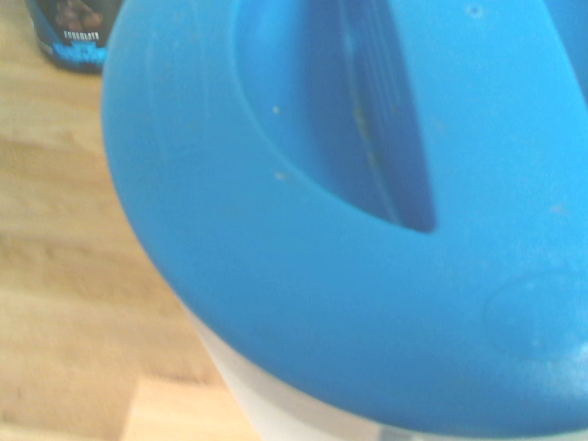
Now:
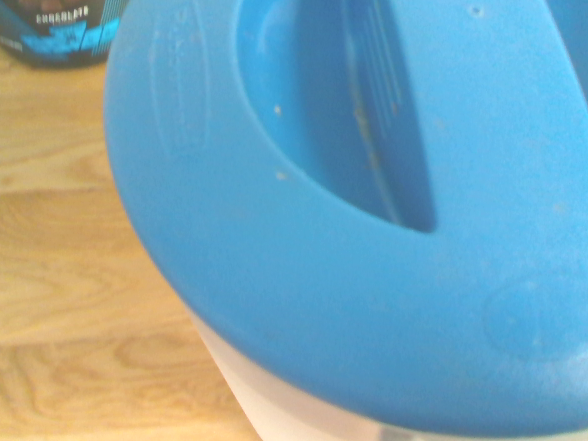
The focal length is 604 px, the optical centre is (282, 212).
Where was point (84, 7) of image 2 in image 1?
[96, 33]
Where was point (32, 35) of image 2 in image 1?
[59, 43]
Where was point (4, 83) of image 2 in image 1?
[35, 73]
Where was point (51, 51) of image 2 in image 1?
[70, 58]
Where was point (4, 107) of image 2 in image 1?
[30, 88]
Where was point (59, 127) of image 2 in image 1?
[62, 108]
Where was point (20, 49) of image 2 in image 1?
[51, 52]
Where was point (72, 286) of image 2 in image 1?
[35, 204]
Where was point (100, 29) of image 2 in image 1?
[105, 50]
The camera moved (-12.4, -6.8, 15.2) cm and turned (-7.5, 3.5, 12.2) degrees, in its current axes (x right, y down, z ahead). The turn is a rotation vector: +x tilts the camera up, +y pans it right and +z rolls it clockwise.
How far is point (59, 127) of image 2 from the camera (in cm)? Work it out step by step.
In image 1: (62, 108)
Lens distortion: small
With the camera's turn undone = (62, 108) rotated by (7.5, -3.5, -12.2) degrees = (-14, 77)
Shift in x = -14 − 59 = -73 px
Pixels from centre = -14 − 282 = -296 px
Depth = (focal length × move right − pixels from centre × move ahead) ÷ shift = (604 × (-12.4) − (-296) × 15.2) ÷ (-73) = (-7489.6 − (-4499.2)) ÷ (-73) = -2990.4 ÷ (-73) = 41.0 cm
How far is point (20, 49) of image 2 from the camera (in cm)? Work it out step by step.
In image 1: (51, 52)
Lens distortion: small
With the camera's turn undone = (51, 52) rotated by (7.5, -3.5, -12.2) degrees = (-42, 20)
Shift in x = -42 − 20 = -62 px
Pixels from centre = -42 − 282 = -324 px
Depth = (focal length × move right − pixels from centre × move ahead) ÷ shift = (604 × (-12.4) − (-324) × 15.2) ÷ (-62) = (-7489.6 − (-4924.8)) ÷ (-62) = -2564.8 ÷ (-62) = 41.4 cm
